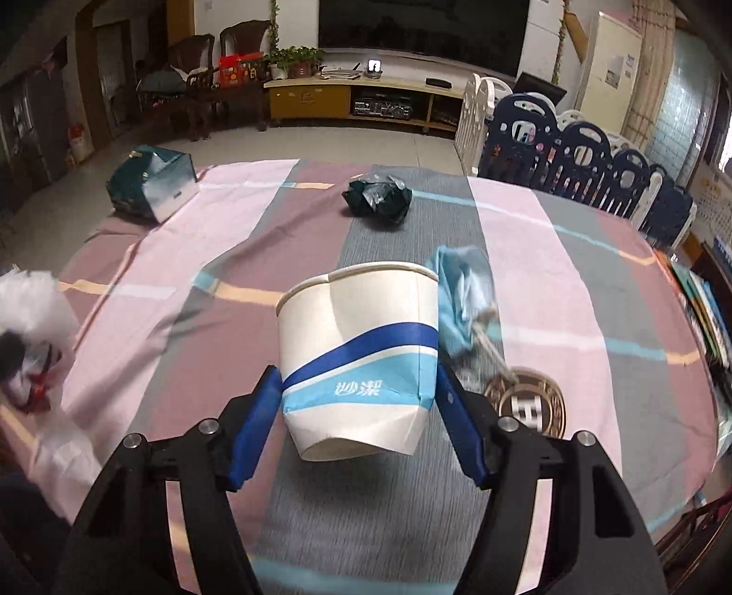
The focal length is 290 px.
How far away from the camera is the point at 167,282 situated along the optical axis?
24.0cm

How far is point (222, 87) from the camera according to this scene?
157.6 cm

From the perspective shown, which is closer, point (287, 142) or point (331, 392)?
point (331, 392)

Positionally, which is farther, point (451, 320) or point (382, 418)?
point (451, 320)

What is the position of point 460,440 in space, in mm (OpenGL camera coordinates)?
(31, -47, -82)

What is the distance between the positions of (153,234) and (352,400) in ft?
1.116

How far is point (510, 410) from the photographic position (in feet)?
0.598

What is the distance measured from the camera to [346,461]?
15.8cm

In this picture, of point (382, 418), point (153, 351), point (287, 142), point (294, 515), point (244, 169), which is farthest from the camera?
point (287, 142)

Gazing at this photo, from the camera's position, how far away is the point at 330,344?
0.122 m

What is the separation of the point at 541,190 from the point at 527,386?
58.08 inches

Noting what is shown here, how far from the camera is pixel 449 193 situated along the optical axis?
0.374 meters

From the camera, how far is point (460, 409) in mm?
88

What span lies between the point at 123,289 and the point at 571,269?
52.6 centimetres

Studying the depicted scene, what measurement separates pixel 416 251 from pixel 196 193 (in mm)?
323

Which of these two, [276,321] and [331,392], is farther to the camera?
[276,321]

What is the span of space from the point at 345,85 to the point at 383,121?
0.501 metres

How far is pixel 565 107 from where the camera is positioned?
1619mm

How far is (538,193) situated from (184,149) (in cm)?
240.9

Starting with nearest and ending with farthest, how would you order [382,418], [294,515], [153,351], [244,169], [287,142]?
[382,418] → [294,515] → [153,351] → [244,169] → [287,142]

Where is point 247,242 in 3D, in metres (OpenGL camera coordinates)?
(-0.117, 0.054, -0.262)

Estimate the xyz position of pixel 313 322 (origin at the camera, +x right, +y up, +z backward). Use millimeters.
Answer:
(-24, -11, -129)

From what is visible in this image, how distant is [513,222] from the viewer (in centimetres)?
34.1
